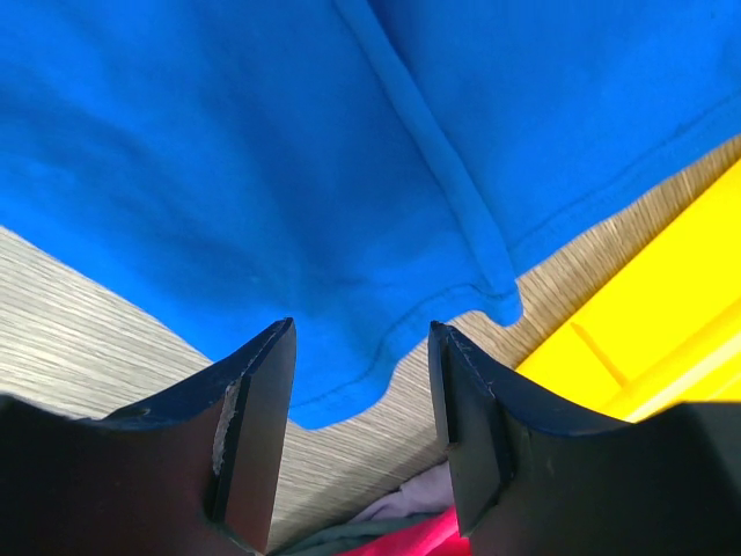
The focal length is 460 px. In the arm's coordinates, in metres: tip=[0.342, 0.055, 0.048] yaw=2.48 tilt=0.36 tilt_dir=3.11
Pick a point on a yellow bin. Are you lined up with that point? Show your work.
Yellow bin: at (652, 344)
Where the gripper would land: (339, 273)
Offset right in the picture ~ 0.124 m
Offset up in the picture ~ -0.032 m
Picture right, in the arm's axes = (cos(yaw), sin(yaw)) = (cos(2.48), sin(2.48)) = (-0.789, 0.614)
Picture up, in the arm's axes = (-sin(yaw), cos(yaw)) = (-0.614, -0.789)
Move = offset right * picture right + offset up * picture up = 0.124 * (-0.789, 0.614) + (-0.032) * (-0.614, -0.789) = (-0.078, 0.101) m
New position = tip + move = (0.342, 0.055) + (-0.078, 0.101) = (0.264, 0.156) m
Length of the move = sqrt((-0.078)**2 + 0.101**2) = 0.128 m
Lined up (within 0.02 m)? 0.128 >= 0.02, so no
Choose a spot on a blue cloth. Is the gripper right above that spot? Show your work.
Blue cloth: at (353, 167)
Where the gripper would land: (339, 273)
Offset right in the picture ~ 0.007 m
Offset up in the picture ~ 0.043 m
Picture right, in the arm's axes = (cos(yaw), sin(yaw)) = (cos(2.48), sin(2.48)) = (-0.789, 0.614)
Picture up, in the arm's axes = (-sin(yaw), cos(yaw)) = (-0.614, -0.789)
Move = offset right * picture right + offset up * picture up = 0.007 * (-0.789, 0.614) + 0.043 * (-0.614, -0.789) = (-0.032, -0.030) m
New position = tip + move = (0.342, 0.055) + (-0.032, -0.030) = (0.310, 0.025) m
Length of the move = sqrt((-0.032)**2 + (-0.030)**2) = 0.044 m
Lined up (within 0.02 m)? 0.044 >= 0.02, so no
